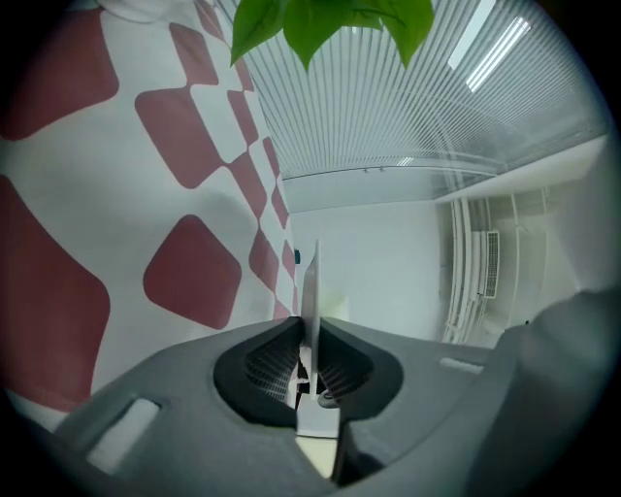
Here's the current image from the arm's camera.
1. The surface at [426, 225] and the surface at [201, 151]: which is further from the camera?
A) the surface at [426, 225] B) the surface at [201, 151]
A)
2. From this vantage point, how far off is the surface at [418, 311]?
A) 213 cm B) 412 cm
A)
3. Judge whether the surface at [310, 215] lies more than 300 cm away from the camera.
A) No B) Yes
A)
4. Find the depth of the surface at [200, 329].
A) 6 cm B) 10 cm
B)
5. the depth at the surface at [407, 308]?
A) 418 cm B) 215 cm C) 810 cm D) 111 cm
B)
